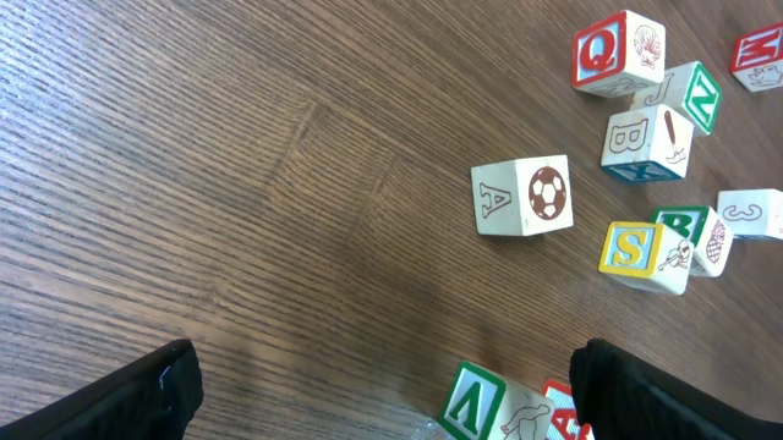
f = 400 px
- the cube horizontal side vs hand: Right.
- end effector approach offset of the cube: 72 mm.
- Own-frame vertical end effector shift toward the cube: Up.
